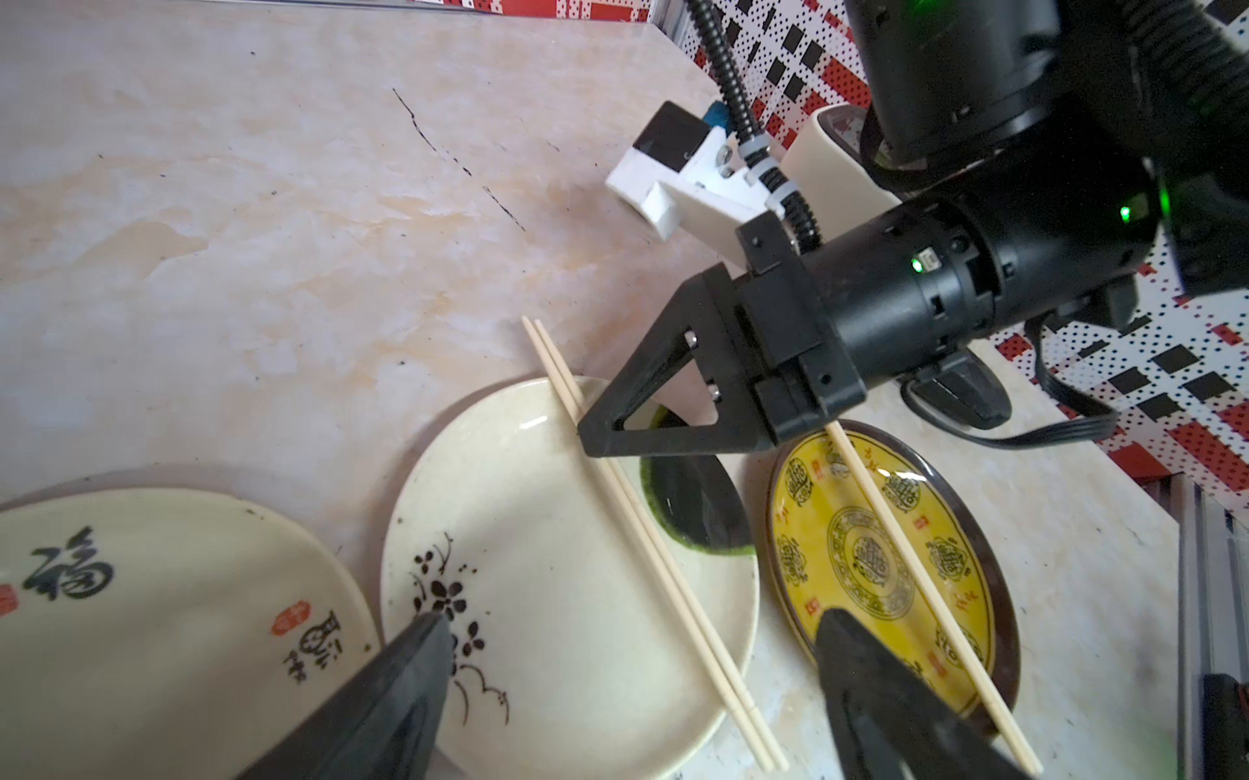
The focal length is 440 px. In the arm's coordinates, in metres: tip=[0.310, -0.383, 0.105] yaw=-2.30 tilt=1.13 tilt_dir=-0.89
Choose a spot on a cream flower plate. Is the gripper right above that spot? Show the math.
Cream flower plate: at (542, 609)
Where the gripper would land: (553, 674)
Offset right in the image ~ -0.007 m
Offset up in the image ~ 0.020 m
Image right, in the arm's axes = (cos(yaw), sin(yaw)) = (cos(-2.30), sin(-2.30)) = (-0.666, -0.746)
Image up, in the arm's axes = (-sin(yaw), cos(yaw)) = (0.746, -0.666)
Move = offset right * image right + offset up * image up = -0.007 * (-0.666, -0.746) + 0.020 * (0.746, -0.666) = (0.020, -0.008) m
Target = tip + move = (0.310, -0.383) + (0.020, -0.008) = (0.330, -0.391) m
Length of the move = sqrt(0.020**2 + (-0.008)**2) = 0.022 m
Lined up (within 0.02 m)? 0.022 >= 0.02, so no
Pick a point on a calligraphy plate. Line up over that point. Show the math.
Calligraphy plate: at (134, 609)
Where the gripper would land: (553, 674)
Offset right in the image ~ -0.130 m
Offset up in the image ~ 0.012 m
Image right, in the arm's axes = (cos(yaw), sin(yaw)) = (cos(-2.30), sin(-2.30)) = (-0.666, -0.746)
Image up, in the arm's axes = (-sin(yaw), cos(yaw)) = (0.746, -0.666)
Move = offset right * image right + offset up * image up = -0.130 * (-0.666, -0.746) + 0.012 * (0.746, -0.666) = (0.096, 0.089) m
Target = tip + move = (0.310, -0.383) + (0.096, 0.089) = (0.406, -0.294) m
Length of the move = sqrt(0.096**2 + 0.089**2) = 0.131 m
Lined up already (within 0.02 m)? 0.131 >= 0.02, so no
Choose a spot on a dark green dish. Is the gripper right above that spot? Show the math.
Dark green dish: at (696, 499)
Where the gripper would land: (553, 674)
Offset right in the image ~ 0.061 m
Offset up in the image ~ 0.069 m
Image right, in the arm's axes = (cos(yaw), sin(yaw)) = (cos(-2.30), sin(-2.30)) = (-0.666, -0.746)
Image up, in the arm's axes = (-sin(yaw), cos(yaw)) = (0.746, -0.666)
Move = offset right * image right + offset up * image up = 0.061 * (-0.666, -0.746) + 0.069 * (0.746, -0.666) = (0.011, -0.091) m
Target = tip + move = (0.310, -0.383) + (0.011, -0.091) = (0.321, -0.474) m
Length of the move = sqrt(0.011**2 + (-0.091)**2) = 0.092 m
Lined up (within 0.02 m)? 0.092 >= 0.02, so no
